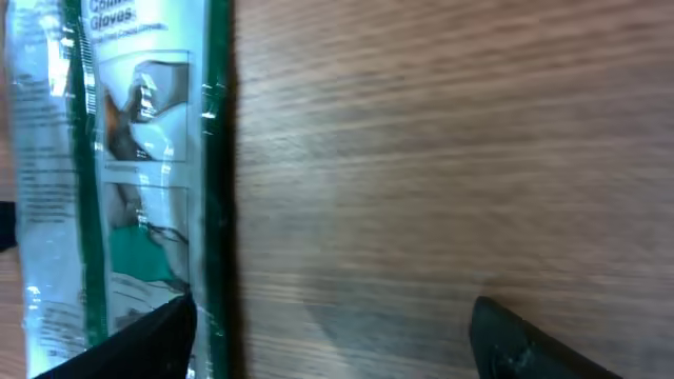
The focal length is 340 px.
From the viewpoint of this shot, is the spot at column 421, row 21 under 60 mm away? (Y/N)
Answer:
N.
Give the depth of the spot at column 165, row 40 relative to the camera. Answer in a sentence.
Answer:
The depth of the spot at column 165, row 40 is 122 mm.
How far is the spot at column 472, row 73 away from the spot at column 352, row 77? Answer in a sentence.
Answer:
A straight line from the spot at column 472, row 73 to the spot at column 352, row 77 would be 35 mm long.
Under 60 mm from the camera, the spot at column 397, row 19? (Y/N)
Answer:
N.
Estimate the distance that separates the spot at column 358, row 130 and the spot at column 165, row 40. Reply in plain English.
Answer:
Straight-line distance, the spot at column 358, row 130 to the spot at column 165, row 40: 78 mm.
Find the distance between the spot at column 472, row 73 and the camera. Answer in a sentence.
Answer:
In this image, the depth of the spot at column 472, row 73 is roughly 92 mm.
